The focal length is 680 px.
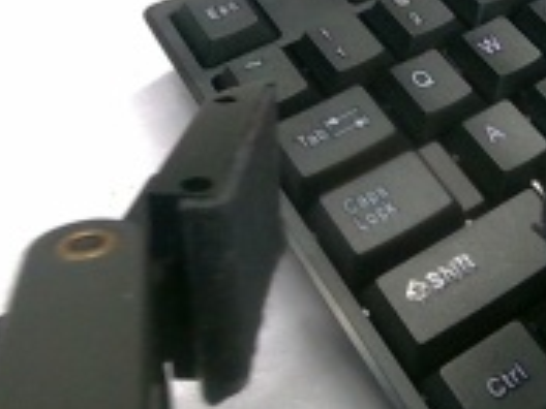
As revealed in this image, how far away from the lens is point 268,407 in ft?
0.413

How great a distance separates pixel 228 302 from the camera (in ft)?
0.271

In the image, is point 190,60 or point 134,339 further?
point 190,60

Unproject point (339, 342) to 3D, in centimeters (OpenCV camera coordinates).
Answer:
(1.3, 2.7, 13.1)

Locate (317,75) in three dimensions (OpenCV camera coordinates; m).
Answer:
(0.010, -0.028, 0.145)

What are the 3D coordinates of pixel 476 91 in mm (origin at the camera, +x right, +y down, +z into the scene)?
(44, -25, 141)

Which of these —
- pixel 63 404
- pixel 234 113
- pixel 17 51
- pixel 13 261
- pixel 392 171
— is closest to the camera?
pixel 63 404

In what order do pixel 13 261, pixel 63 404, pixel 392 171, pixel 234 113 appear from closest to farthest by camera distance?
pixel 63 404
pixel 234 113
pixel 392 171
pixel 13 261

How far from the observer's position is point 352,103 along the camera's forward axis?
0.446 feet

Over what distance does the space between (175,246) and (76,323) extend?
0.056 feet

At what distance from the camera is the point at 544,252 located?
0.380ft

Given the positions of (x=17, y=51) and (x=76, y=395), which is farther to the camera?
(x=17, y=51)

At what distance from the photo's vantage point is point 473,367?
107 millimetres

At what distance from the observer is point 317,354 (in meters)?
0.130

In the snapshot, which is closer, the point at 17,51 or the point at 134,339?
the point at 134,339

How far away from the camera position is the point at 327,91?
143 millimetres

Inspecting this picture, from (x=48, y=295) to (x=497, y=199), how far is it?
86 millimetres

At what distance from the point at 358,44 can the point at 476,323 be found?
0.214 ft

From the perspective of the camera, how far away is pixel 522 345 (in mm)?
108

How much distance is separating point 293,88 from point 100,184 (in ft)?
0.161

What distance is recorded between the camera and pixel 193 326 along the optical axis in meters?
0.085
